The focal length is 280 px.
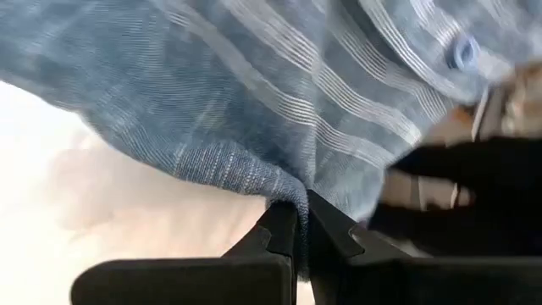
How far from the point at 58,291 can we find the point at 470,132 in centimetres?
197.7

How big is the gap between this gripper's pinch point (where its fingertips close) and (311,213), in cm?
2.5

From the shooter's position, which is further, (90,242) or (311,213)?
(90,242)

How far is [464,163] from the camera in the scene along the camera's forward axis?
0.79 meters

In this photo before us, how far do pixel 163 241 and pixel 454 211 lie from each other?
0.80 meters

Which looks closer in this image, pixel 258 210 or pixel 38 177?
pixel 38 177

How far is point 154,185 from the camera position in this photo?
0.15 meters

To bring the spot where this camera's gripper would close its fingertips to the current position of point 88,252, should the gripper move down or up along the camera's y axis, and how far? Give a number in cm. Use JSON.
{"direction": "down", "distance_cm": 3.1}

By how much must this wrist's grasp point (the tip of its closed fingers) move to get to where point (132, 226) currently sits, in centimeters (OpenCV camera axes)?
(-8.6, 1.9, 3.8)

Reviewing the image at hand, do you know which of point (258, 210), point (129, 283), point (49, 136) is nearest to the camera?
point (129, 283)

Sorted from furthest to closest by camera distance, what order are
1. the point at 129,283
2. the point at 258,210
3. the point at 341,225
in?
the point at 258,210 > the point at 341,225 > the point at 129,283

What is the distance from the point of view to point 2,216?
123mm

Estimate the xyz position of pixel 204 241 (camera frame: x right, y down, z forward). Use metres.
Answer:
(-0.042, 0.052, 0.165)

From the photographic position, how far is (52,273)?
0.438 feet

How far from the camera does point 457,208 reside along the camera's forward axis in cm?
73.2

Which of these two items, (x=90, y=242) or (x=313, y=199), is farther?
(x=90, y=242)

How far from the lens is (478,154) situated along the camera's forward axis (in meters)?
0.75

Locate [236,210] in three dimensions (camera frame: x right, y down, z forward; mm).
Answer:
(-23, 35, 172)

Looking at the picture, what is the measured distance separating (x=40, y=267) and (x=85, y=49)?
10.6 centimetres

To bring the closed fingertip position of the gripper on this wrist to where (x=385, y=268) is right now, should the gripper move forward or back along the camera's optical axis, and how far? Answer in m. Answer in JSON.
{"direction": "back", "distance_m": 0.069}

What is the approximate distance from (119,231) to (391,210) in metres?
0.90

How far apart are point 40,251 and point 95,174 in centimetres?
4.4

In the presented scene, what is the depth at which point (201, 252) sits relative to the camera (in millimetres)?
165

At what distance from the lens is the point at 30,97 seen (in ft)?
0.40

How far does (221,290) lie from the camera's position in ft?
0.12

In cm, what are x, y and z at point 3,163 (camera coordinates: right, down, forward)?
(-12.0, 0.3, 12.1)

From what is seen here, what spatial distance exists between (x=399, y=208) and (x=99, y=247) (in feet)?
2.96
